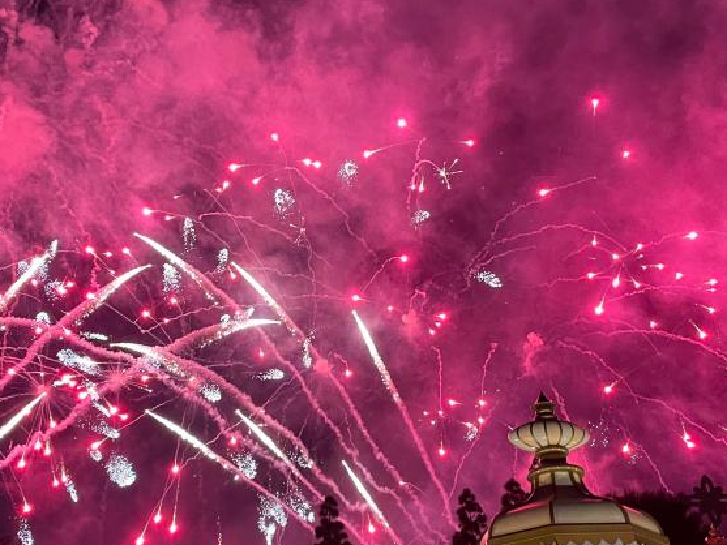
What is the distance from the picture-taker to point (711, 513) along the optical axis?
20.8 m

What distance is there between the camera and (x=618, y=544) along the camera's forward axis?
22.6 m

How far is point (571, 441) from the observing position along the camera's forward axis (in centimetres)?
2561

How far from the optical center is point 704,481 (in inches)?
832

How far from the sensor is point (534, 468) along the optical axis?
82.3ft
